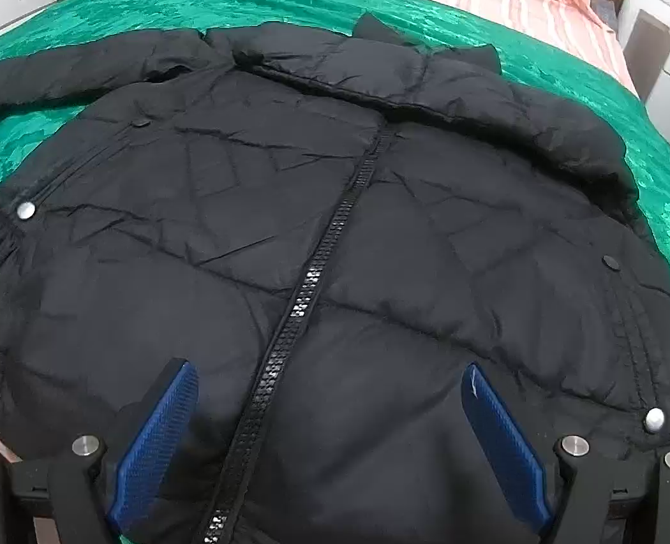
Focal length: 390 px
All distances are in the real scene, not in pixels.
how far point x=355, y=73 from point x=489, y=155
Answer in a sentence.

My estimate is 0.144 m.

Which is more close to camera, point x=489, y=155 or point x=151, y=154? Answer in a sentence.

Point x=151, y=154 is nearer.

Work out which of point x=355, y=73 and point x=85, y=323 is closer to the camera. Answer in a sentence.

Pretty sure it's point x=85, y=323.

How far does point x=504, y=2 lie from the point of view of this shot? Answer in a sentence.

Its depth is about 1.090 m.

Need the camera-distance difference: point x=57, y=173 minus point x=397, y=543. Tell me briefly.

by 0.095 m

